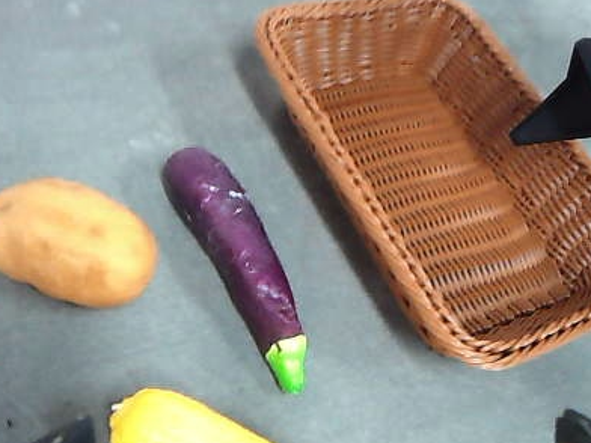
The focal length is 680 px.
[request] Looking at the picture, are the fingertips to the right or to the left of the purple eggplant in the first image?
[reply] right
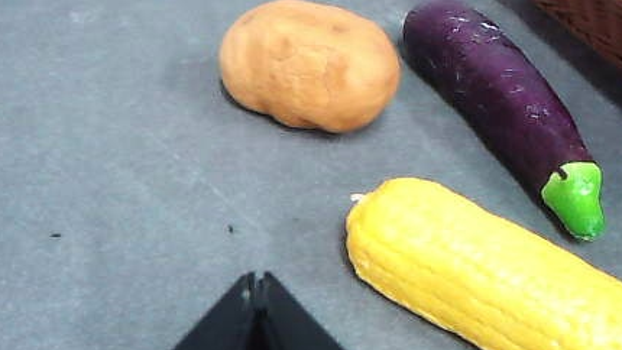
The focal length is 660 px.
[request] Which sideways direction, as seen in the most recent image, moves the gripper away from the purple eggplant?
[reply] left
